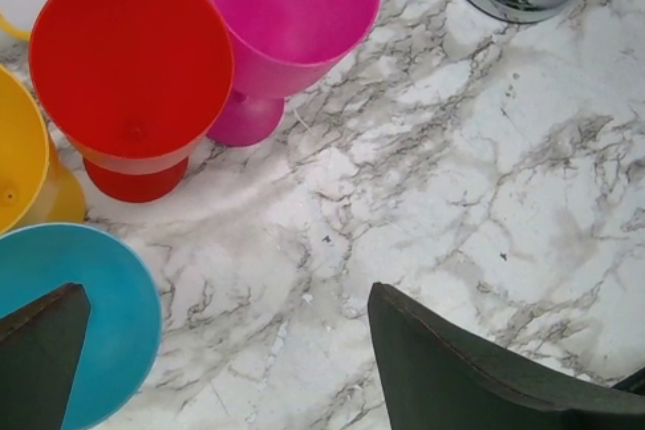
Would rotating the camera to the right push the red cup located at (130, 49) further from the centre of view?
yes

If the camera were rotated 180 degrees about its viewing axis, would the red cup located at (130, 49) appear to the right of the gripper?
yes

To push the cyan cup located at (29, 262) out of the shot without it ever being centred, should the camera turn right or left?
right

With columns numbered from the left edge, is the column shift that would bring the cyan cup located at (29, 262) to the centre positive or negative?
positive

